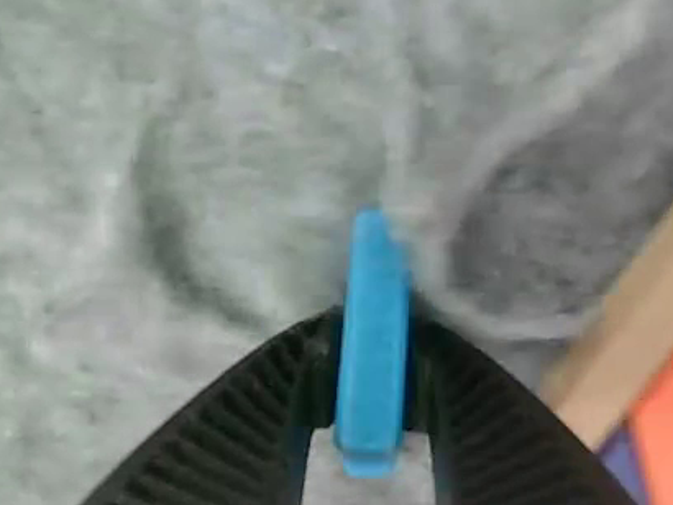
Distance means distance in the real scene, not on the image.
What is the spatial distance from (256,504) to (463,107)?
57 millimetres

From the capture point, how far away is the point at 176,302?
0.123m

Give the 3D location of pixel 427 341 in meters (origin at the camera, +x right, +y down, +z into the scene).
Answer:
(0.014, 0.014, 0.116)

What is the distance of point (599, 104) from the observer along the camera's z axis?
0.327 feet

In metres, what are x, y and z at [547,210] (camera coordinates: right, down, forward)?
(0.031, -0.006, 0.109)

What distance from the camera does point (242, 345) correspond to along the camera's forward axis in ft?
0.414

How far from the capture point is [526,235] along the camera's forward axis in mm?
111

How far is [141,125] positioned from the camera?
0.109 meters

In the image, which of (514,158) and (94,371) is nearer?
(514,158)

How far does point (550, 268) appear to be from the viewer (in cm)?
11.3

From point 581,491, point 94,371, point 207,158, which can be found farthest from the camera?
point 94,371

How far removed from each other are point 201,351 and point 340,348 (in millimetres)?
26

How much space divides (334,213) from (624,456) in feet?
0.200

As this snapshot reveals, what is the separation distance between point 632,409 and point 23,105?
0.101 metres

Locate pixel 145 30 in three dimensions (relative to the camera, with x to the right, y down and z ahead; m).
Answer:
(-0.026, -0.030, 0.102)

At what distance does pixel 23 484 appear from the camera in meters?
0.146

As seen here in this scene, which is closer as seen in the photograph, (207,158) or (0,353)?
(207,158)

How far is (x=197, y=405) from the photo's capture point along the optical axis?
10.2cm

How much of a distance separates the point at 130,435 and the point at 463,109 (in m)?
0.083

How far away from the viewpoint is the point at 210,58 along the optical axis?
0.103 m

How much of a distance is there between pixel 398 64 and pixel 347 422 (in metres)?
0.051

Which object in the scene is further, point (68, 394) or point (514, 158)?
point (68, 394)

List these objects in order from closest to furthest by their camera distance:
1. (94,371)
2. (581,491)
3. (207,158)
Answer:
(581,491) < (207,158) < (94,371)
